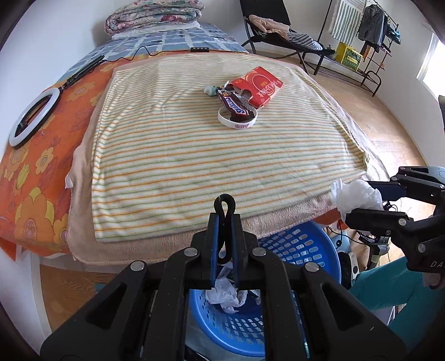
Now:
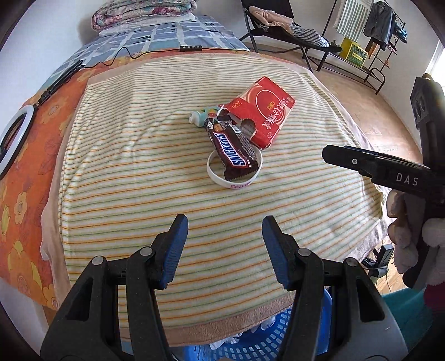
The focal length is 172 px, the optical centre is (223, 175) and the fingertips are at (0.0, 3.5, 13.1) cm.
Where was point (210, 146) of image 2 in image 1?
[220, 106]
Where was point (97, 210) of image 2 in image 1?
[130, 141]
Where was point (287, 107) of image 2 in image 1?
[276, 86]
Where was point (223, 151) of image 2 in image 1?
[229, 106]
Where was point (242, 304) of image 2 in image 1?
[248, 208]
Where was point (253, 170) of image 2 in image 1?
[250, 117]
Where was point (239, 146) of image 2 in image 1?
[240, 104]
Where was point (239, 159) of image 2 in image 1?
[240, 110]
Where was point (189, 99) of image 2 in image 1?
[202, 80]
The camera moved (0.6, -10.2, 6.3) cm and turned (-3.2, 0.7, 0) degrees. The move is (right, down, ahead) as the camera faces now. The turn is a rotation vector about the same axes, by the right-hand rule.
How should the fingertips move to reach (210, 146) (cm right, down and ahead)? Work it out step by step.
Match in image 1: (220, 106)
Lens distortion: too large to triangulate
Estimated depth ≈ 22.1 cm
Right of the camera = (x - centre x) * depth / focal length = (210 - 223) * 22.1 / 172 = -1.7 cm
Down from the camera = (y - centre y) * depth / focal length = (146 - 175) * 22.1 / 172 = -3.7 cm
From the fingertips = (right, down, depth) - fingertips = (-1.7, -3.7, 22.1) - (0.0, 3.5, 13.1) = (-1.7, -7.2, 9.0) cm
Between the fingers? no
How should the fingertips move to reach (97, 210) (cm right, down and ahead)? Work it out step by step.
Match in image 1: (130, 141)
Lens distortion: too large to triangulate
Estimated depth ≈ 15.6 cm
Right of the camera ≈ -14.6 cm
Down from the camera ≈ 4.0 cm
From the fingertips = (right, down, depth) - fingertips = (-14.6, 4.0, 15.6) - (0.0, 3.5, 13.1) = (-14.6, 0.5, 2.5) cm
Between the fingers? no
